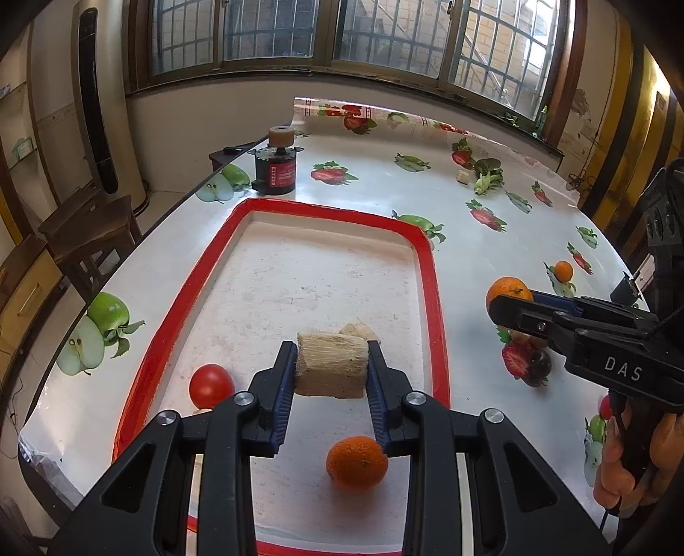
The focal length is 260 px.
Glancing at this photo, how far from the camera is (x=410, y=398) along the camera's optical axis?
0.257 feet

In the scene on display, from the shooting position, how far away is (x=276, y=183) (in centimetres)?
33.5

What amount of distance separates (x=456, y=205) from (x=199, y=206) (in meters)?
0.385

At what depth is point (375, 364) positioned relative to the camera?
0.331 ft

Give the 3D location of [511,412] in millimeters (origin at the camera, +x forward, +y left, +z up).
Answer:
(169, -162, -117)

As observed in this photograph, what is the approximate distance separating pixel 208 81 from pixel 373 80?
93.9 cm

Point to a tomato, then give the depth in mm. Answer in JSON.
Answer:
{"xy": [212, 385], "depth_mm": 146}

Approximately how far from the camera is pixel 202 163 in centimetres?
150.2

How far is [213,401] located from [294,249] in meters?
0.173

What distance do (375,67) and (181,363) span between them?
1491 millimetres

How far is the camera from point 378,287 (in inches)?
9.81

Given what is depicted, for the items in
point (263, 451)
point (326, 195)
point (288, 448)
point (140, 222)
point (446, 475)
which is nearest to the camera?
point (446, 475)

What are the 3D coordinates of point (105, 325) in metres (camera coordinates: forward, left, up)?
(0.172, 0.202, -0.041)

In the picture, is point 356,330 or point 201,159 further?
point 201,159

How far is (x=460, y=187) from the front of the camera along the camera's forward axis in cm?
44.5

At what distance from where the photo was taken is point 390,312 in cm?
23.0

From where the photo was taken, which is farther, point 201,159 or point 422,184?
point 201,159

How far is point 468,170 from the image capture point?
0.521 metres
